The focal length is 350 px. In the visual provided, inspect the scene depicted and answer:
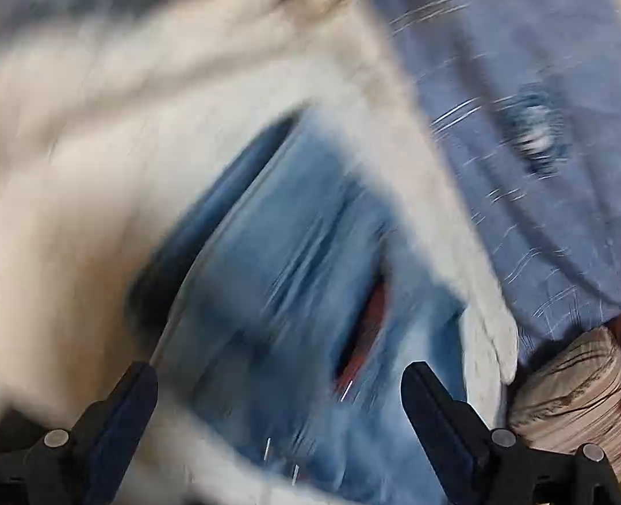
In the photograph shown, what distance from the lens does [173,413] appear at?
6.86 inches

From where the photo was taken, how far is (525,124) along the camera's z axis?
44.5cm

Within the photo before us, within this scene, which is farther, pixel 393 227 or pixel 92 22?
pixel 393 227

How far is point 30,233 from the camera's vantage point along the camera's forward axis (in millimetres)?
125

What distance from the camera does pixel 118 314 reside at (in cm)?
15.5

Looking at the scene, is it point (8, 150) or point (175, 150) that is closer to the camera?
point (8, 150)

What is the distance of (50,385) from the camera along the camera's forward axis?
0.411ft

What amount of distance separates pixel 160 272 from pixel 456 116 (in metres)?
0.458

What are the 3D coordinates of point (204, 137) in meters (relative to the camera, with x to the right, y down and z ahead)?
(-0.064, -0.072, 0.202)

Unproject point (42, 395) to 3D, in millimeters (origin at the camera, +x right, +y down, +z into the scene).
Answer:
(-126, 67, 121)

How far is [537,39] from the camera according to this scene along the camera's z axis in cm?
37.3

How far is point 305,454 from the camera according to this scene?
19.4 centimetres

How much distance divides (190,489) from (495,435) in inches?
7.53

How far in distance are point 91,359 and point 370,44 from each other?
1.347 ft

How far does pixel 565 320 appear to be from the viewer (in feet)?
2.250

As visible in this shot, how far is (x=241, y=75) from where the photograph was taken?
23.1cm

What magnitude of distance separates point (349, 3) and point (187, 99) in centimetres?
23.8

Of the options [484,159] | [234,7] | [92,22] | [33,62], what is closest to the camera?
[33,62]

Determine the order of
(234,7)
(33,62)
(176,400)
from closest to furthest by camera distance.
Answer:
(33,62), (176,400), (234,7)

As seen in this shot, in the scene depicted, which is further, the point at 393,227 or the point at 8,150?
the point at 393,227

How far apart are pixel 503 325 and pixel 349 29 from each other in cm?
57.0

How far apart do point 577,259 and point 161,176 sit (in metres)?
0.756

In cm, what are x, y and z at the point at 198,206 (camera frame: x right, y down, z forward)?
(-6.5, -2.7, 19.6)
